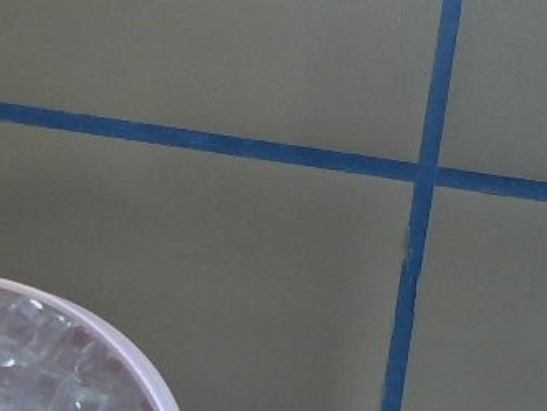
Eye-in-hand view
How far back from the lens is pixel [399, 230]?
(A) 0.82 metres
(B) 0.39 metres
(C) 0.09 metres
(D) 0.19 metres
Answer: (B) 0.39 metres
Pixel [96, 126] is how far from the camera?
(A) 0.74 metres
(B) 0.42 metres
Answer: (B) 0.42 metres
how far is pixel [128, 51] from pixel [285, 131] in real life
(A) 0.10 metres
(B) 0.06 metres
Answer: (A) 0.10 metres
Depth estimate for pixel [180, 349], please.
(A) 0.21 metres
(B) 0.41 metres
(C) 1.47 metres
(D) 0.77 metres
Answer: (B) 0.41 metres
